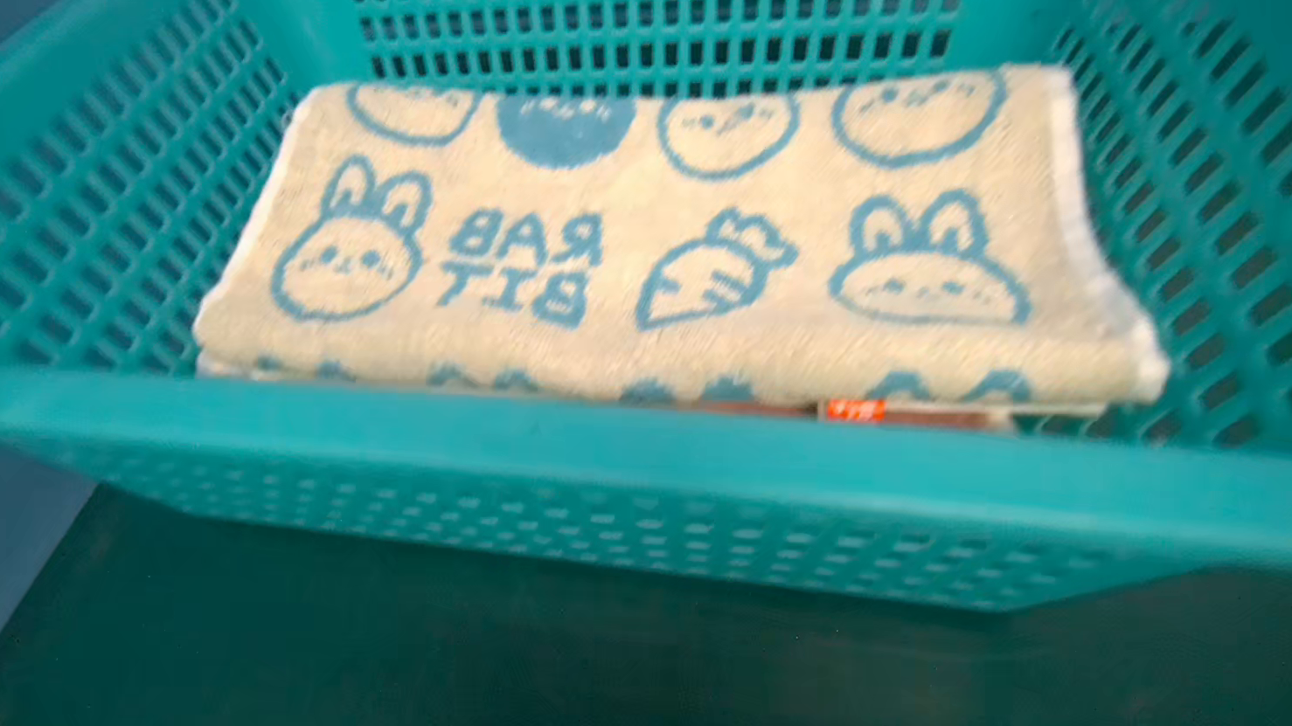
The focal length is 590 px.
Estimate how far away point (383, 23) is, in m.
0.270
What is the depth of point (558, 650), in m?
0.169
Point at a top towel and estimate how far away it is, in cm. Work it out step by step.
Location: (672, 238)
Opposite edges: (241, 234), (1096, 241)
Span in pixels = √((1096 - 241)² + (241 - 234)²) = 855 px
Actual span ≈ 26.2 cm
Depth = focal length · actual span / span in pixels = 590 · 26.2 / 855 = 18.1 cm
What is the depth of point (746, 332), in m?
0.158
